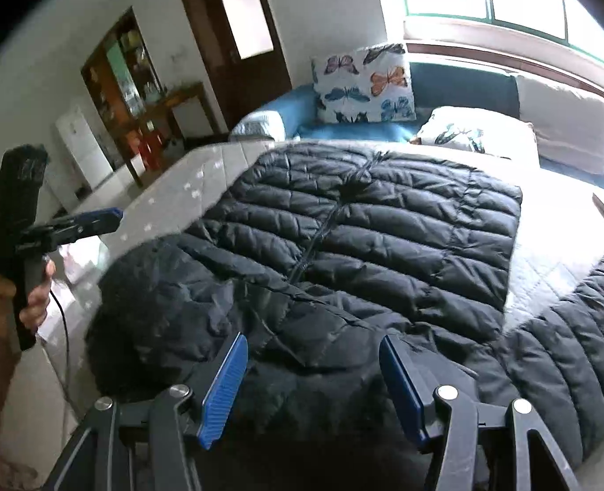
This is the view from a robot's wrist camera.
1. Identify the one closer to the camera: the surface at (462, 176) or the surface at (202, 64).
surface at (462, 176)
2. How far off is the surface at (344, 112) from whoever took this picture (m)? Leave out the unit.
1.537
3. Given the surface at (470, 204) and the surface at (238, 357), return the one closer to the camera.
surface at (238, 357)
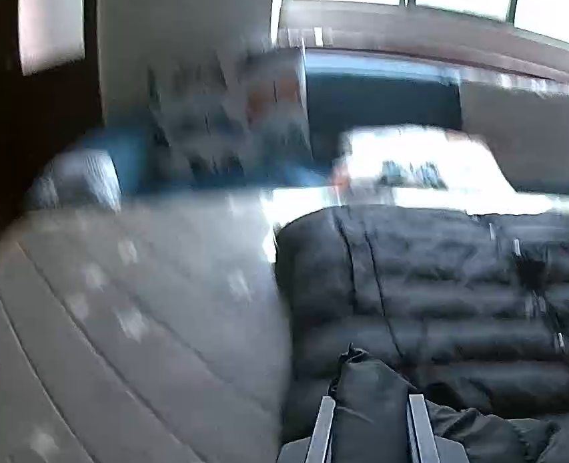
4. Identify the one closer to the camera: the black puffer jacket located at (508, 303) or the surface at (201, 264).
black puffer jacket located at (508, 303)
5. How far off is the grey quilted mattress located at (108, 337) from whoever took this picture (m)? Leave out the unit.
0.315
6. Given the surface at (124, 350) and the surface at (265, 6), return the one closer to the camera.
surface at (124, 350)
